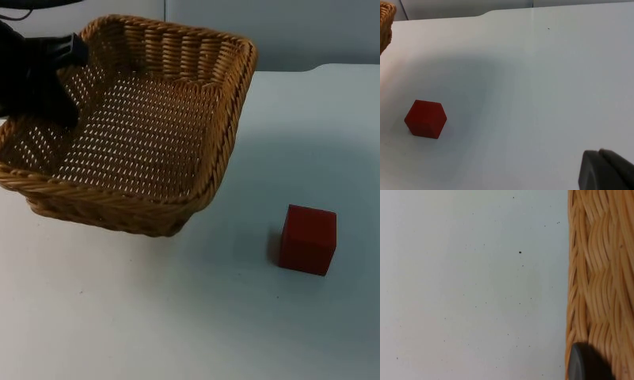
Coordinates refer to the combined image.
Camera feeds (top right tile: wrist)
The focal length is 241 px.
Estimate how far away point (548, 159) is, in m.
0.414
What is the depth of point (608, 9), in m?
0.712
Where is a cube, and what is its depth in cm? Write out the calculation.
Location: (425, 119)
Edges: (406, 116), (445, 121)
Apparent span = √((445 - 406)² + (121 - 116)²) = 39 px
True span ≈ 7.2 cm
Distance = focal length · true span / apparent span = 241 · 7.2 / 39 = 44.5 cm
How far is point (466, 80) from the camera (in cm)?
54.9
